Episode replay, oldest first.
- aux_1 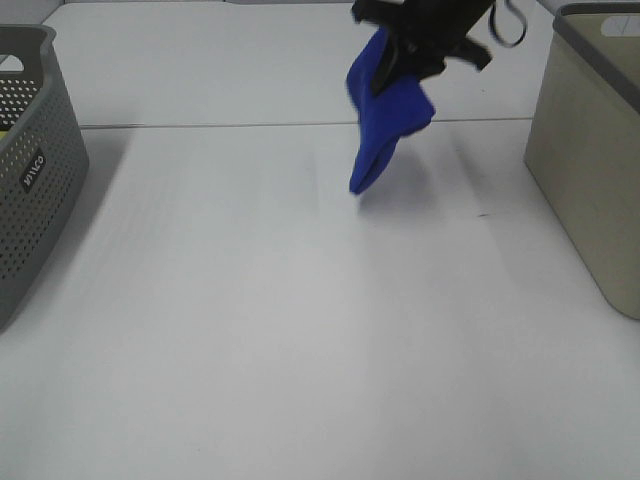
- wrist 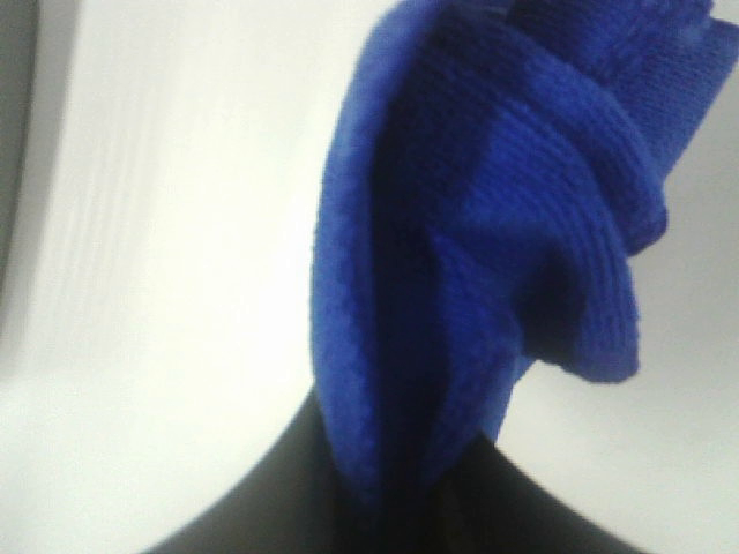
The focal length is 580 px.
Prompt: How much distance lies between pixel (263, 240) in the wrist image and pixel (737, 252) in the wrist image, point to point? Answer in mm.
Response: 230 millimetres

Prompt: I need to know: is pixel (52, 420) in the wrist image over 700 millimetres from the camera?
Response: No

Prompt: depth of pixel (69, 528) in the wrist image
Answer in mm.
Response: 424 millimetres

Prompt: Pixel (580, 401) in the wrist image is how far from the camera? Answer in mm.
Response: 260 millimetres

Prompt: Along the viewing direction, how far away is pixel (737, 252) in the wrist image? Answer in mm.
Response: 228 millimetres

